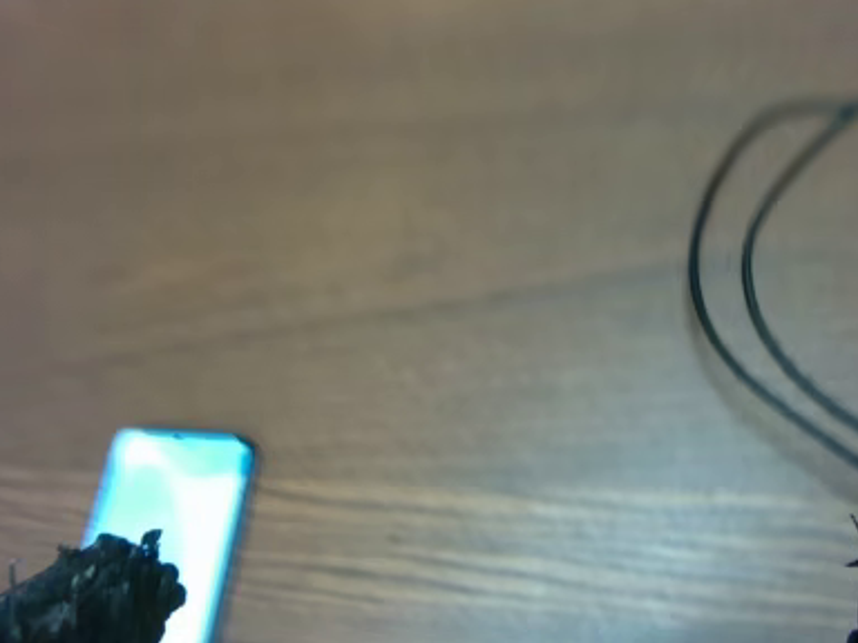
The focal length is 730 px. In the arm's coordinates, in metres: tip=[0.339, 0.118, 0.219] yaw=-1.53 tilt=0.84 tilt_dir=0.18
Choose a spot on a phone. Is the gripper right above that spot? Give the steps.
Phone: at (177, 472)
Going straight down, the gripper lands at: (602, 606)
Offset right in the image ~ -0.205 m
Offset up in the image ~ 0.059 m
Image right, in the arm's axes = (cos(yaw), sin(yaw)) = (cos(-1.53), sin(-1.53)) = (0.041, -0.999)
Image up, in the arm's axes = (-sin(yaw), cos(yaw)) = (0.999, 0.041)
Move = offset right * image right + offset up * image up = -0.205 * (0.041, -0.999) + 0.059 * (0.999, 0.041) = (0.051, 0.207) m
Target = tip + move = (0.339, 0.118) + (0.051, 0.207) = (0.390, 0.325) m
Distance to move = sqrt(0.051**2 + 0.207**2) = 0.213 m
Lined up (within 0.02 m)? 0.213 >= 0.02, so no
